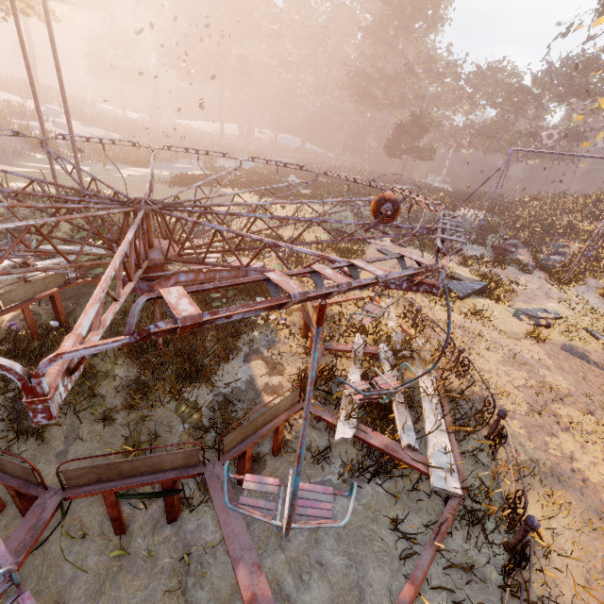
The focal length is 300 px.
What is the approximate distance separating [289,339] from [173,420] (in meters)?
3.41

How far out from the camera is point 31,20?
54906 mm

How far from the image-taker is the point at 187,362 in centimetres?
646

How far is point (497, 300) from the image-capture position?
1279 cm

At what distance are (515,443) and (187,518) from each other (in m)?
5.99

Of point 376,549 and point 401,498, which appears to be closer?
point 376,549

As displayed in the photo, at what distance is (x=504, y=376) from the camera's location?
770cm

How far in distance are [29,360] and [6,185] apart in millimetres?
14225

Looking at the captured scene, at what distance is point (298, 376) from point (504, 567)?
423 cm

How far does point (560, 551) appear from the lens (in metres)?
4.30

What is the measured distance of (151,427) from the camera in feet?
18.2

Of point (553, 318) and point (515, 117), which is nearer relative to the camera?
point (553, 318)

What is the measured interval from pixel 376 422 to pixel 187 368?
396 cm

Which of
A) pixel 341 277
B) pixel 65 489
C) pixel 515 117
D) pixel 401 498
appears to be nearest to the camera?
pixel 341 277

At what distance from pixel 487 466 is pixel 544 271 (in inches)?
700

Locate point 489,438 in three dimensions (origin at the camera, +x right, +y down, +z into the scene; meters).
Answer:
(3.65, 2.66, 5.88)

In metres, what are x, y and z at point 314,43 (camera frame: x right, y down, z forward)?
(2.36, -47.84, 55.97)

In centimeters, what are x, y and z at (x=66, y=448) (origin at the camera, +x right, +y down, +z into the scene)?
(-412, 257, 529)

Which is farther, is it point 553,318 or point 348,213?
point 348,213

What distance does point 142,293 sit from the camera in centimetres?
573

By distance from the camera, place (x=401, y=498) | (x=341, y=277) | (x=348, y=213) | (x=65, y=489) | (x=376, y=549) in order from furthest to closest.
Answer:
(x=348, y=213) → (x=401, y=498) → (x=376, y=549) → (x=65, y=489) → (x=341, y=277)

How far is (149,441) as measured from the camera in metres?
5.38

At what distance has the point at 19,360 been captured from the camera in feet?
21.0
